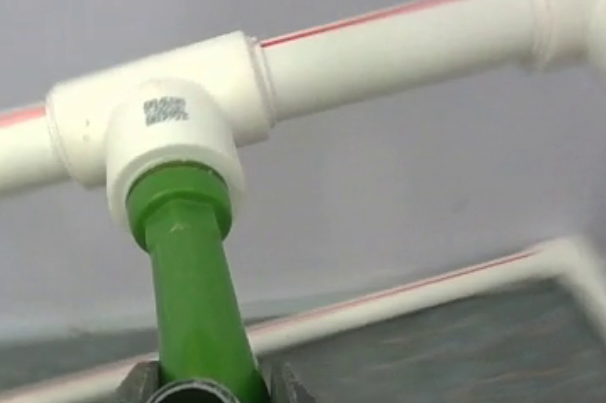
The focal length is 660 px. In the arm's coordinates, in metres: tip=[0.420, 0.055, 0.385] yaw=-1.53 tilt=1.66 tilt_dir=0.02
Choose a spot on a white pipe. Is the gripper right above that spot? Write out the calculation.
White pipe: at (420, 43)
Where the gripper would land: (218, 378)
Offset right in the picture ≈ 0.065 m
Offset up in the picture ≈ 0.095 m
Picture right, in the arm's axes = (cos(yaw), sin(yaw)) = (cos(-1.53), sin(-1.53)) = (0.041, -0.999)
Picture up, in the arm's axes = (-sin(yaw), cos(yaw)) = (0.999, 0.041)
Move = offset right * picture right + offset up * picture up = 0.065 * (0.041, -0.999) + 0.095 * (0.999, 0.041) = (0.098, -0.061) m
Target = tip + move = (0.420, 0.055) + (0.098, -0.061) = (0.518, -0.006) m
Distance to move = sqrt(0.098^2 + (-0.061)^2) = 0.115 m
Lined up (within 0.02 m)? 0.115 >= 0.02, so no
